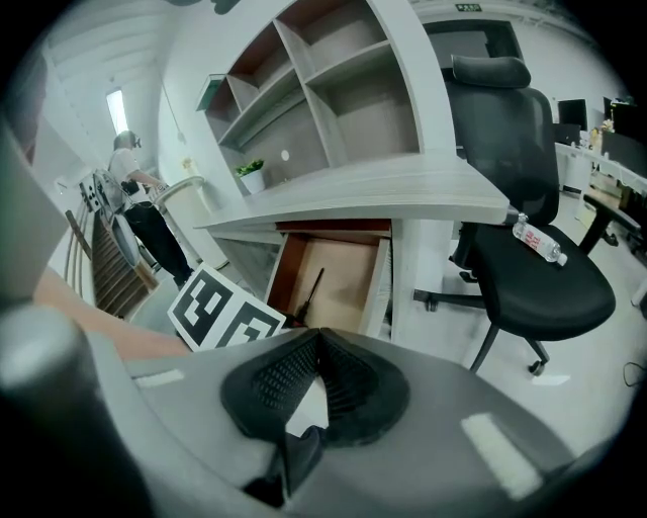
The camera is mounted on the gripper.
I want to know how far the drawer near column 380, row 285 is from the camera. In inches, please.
6.6 in
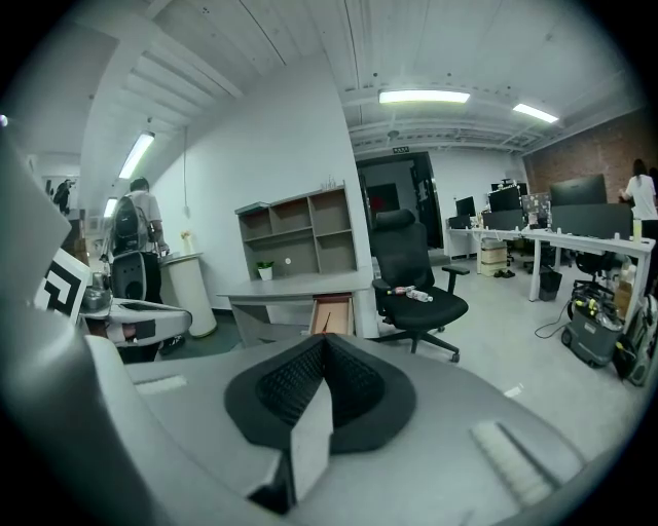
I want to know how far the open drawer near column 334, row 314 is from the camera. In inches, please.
30.3 in
